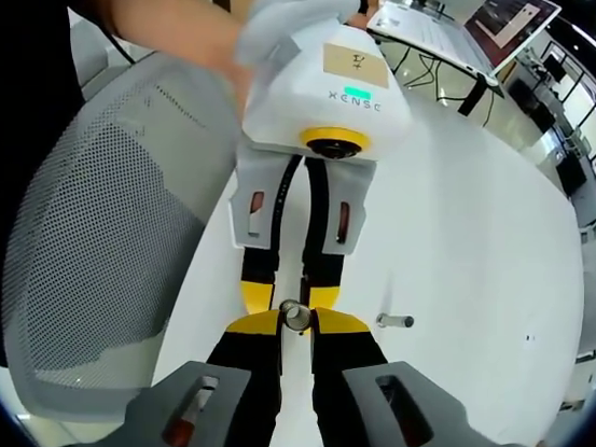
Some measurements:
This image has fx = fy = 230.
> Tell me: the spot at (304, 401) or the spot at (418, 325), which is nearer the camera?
Of the spot at (304, 401) and the spot at (418, 325), the camera is closer to the spot at (304, 401).
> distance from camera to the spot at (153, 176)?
The spot at (153, 176) has a depth from the camera of 0.200 m.
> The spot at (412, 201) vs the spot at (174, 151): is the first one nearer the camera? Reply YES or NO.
NO
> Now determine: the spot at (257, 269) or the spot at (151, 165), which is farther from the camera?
Of the spot at (257, 269) and the spot at (151, 165), the camera is farther from the spot at (151, 165).
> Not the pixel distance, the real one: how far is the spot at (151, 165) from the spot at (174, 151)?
Measured in 3D, the distance from the spot at (151, 165) to the spot at (174, 151) is 0.033 m.
